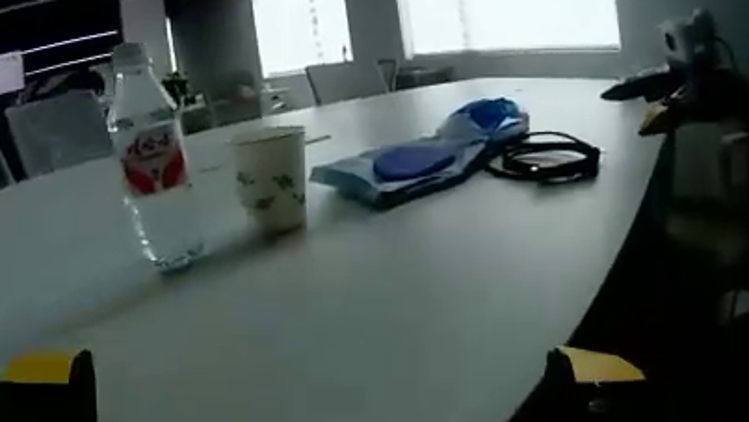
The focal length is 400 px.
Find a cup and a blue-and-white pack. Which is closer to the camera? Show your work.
Cup: pixel (268, 155), depth ≈ 30.8 cm
Blue-and-white pack: pixel (387, 175), depth ≈ 40.6 cm
Depths: 30.8 < 40.6
Closer: cup
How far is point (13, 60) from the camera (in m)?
2.532
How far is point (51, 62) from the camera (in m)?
4.780
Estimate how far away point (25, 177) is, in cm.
110.8
